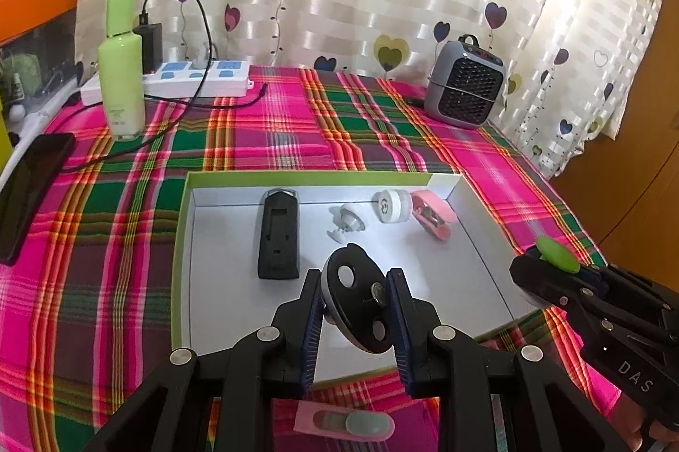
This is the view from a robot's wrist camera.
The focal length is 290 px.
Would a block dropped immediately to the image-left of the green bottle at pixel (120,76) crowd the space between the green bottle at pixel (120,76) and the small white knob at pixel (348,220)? No.
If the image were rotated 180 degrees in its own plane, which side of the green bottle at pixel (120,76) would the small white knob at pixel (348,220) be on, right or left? Left.
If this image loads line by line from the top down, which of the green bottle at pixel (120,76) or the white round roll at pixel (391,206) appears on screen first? The green bottle.
